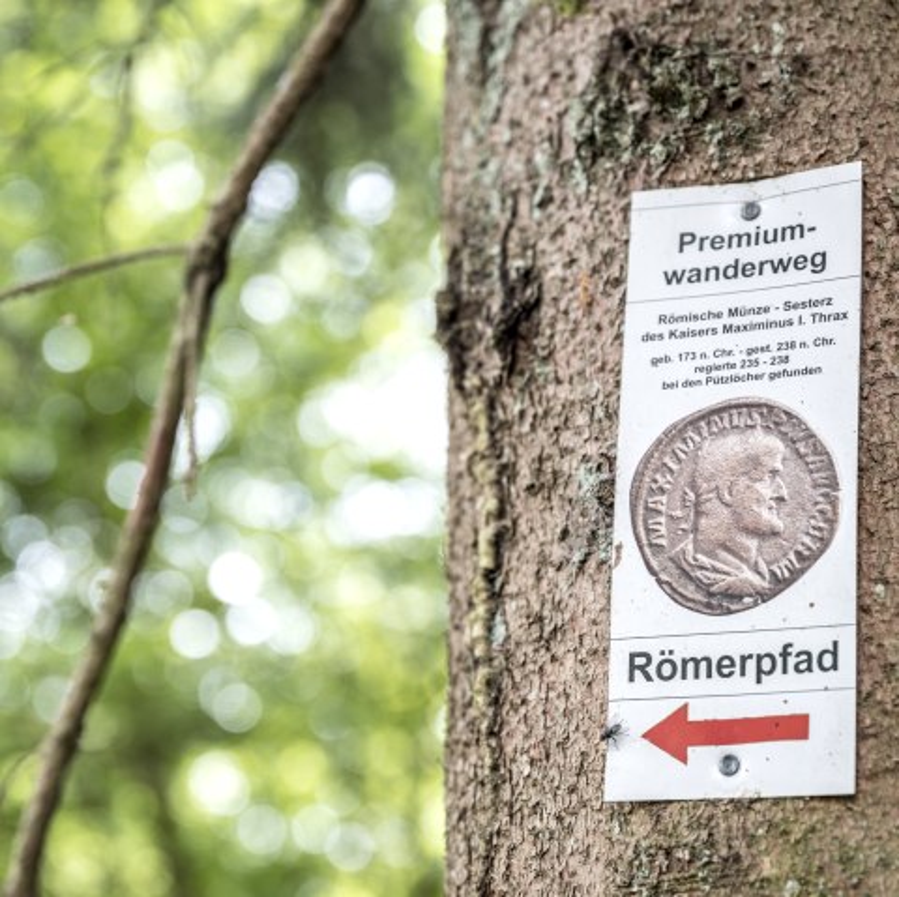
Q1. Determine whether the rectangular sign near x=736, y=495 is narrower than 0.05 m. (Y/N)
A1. N

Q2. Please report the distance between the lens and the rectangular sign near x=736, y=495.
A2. 0.779 m

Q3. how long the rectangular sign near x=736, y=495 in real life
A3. 0.198 m

